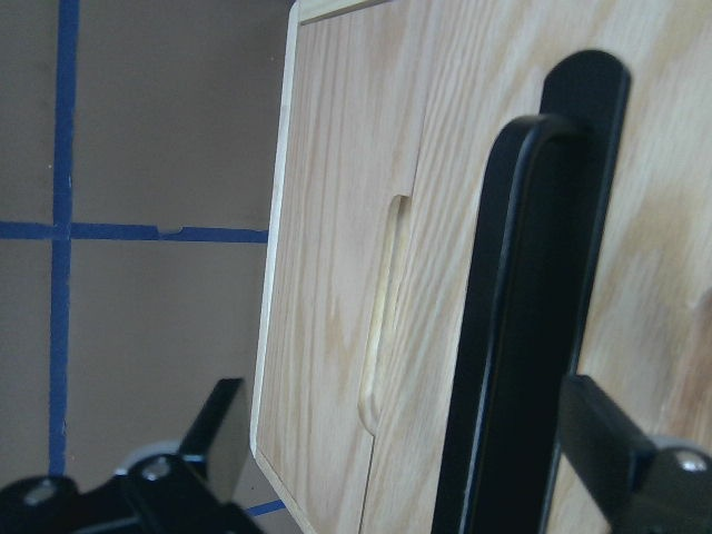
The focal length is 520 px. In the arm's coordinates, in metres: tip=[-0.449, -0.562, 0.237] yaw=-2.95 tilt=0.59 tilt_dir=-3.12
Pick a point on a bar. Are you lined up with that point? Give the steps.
Bar: pixel (500, 335)
Where the gripper would land: (195, 239)
Offset right in the image ≈ 0.022 m
Offset up in the image ≈ 0.019 m (measured parallel to the ground, though from here the point appears below the landing spot)
Image right, in the arm's axes = (cos(yaw), sin(yaw)) = (cos(-2.95), sin(-2.95)) = (-0.982, -0.190)
Image up, in the arm's axes = (-sin(yaw), cos(yaw)) = (0.190, -0.982)
Move = offset right * image right + offset up * image up = 0.022 * (-0.982, -0.190) + 0.019 * (0.190, -0.982) = (-0.018, -0.023) m
Goal = tip + move = (-0.449, -0.562) + (-0.018, -0.023) = (-0.467, -0.585) m
Distance to move = sqrt((-0.018)^2 + (-0.023)^2) = 0.029 m
Lined up (within 0.02 m)? 0.029 >= 0.02, so no
